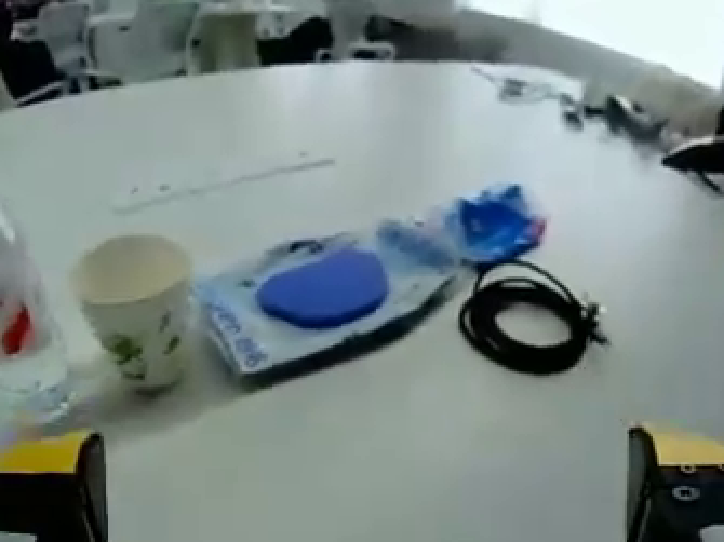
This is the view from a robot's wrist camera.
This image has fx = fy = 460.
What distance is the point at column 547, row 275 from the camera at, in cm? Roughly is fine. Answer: It's about 40 centimetres away.
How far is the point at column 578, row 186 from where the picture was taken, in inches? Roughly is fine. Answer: 25 inches.
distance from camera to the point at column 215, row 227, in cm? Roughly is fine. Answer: Its depth is about 43 centimetres.
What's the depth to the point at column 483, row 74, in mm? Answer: Estimated at 1319 millimetres.
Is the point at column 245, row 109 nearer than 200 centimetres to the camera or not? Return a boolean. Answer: True
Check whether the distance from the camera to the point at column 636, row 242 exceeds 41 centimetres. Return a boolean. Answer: True
